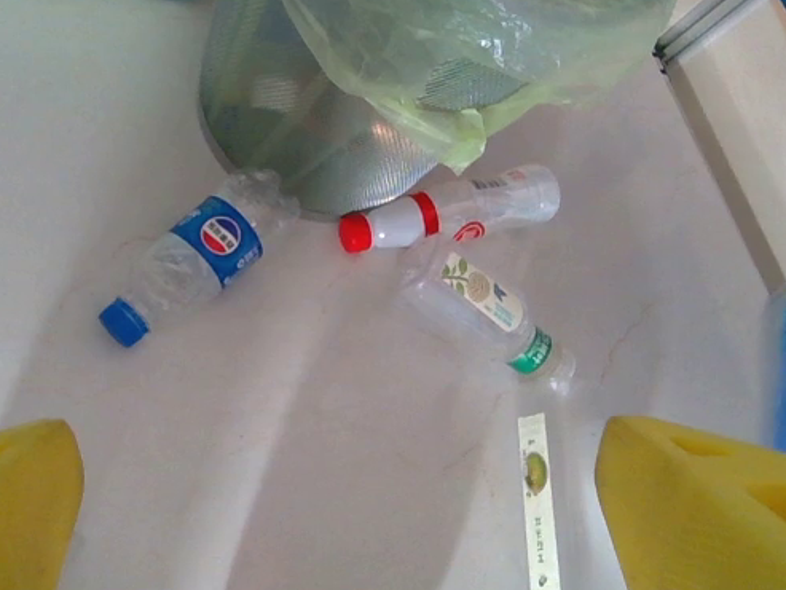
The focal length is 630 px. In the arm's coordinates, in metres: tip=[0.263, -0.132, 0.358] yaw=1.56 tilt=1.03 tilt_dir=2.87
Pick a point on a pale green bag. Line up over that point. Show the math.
Pale green bag: at (455, 13)
Where the gripper would land: (112, 548)
Gap right in the picture: about 0.090 m
Gap up in the picture: about 0.205 m
Picture right, in the arm's axes = (cos(yaw), sin(yaw)) = (cos(1.56), sin(1.56)) = (0.011, 1.000)
Picture up, in the arm's axes = (-sin(yaw), cos(yaw)) = (-1.000, 0.011)
Move = gap right * picture right + gap up * picture up = 0.090 * (0.011, 1.000) + 0.205 * (-1.000, 0.011) = (-0.204, 0.092) m
New position = tip + move = (0.263, -0.132) + (-0.204, 0.092) = (0.059, -0.040) m
Length of the move = sqrt((-0.204)^2 + 0.092^2) = 0.224 m
Already lined up (within 0.02 m)? 0.224 >= 0.02, so no
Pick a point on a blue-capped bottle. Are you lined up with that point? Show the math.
Blue-capped bottle: at (192, 260)
Where the gripper would land: (112, 548)
Gap right in the picture: about 0.018 m
Gap up in the picture: about 0.167 m
Picture right, in the arm's axes = (cos(yaw), sin(yaw)) = (cos(1.56), sin(1.56)) = (0.011, 1.000)
Picture up, in the arm's axes = (-sin(yaw), cos(yaw)) = (-1.000, 0.011)
Move = gap right * picture right + gap up * picture up = 0.018 * (0.011, 1.000) + 0.167 * (-1.000, 0.011) = (-0.167, 0.020) m
New position = tip + move = (0.263, -0.132) + (-0.167, 0.020) = (0.096, -0.112) m
Length of the move = sqrt((-0.167)^2 + 0.020^2) = 0.168 m
Lined up (within 0.02 m)? 0.168 >= 0.02, so no
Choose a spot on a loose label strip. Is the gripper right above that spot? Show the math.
Loose label strip: at (538, 496)
Where the gripper would land: (112, 548)
Gap right in the picture: about 0.296 m
Gap up in the picture: about 0.036 m
Picture right, in the arm's axes = (cos(yaw), sin(yaw)) = (cos(1.56), sin(1.56)) = (0.011, 1.000)
Picture up, in the arm's axes = (-sin(yaw), cos(yaw)) = (-1.000, 0.011)
Move = gap right * picture right + gap up * picture up = 0.296 * (0.011, 1.000) + 0.036 * (-1.000, 0.011) = (-0.033, 0.296) m
New position = tip + move = (0.263, -0.132) + (-0.033, 0.296) = (0.230, 0.164) m
Length of the move = sqrt((-0.033)^2 + 0.296^2) = 0.298 m
Lined up (within 0.02 m)? 0.298 >= 0.02, so no
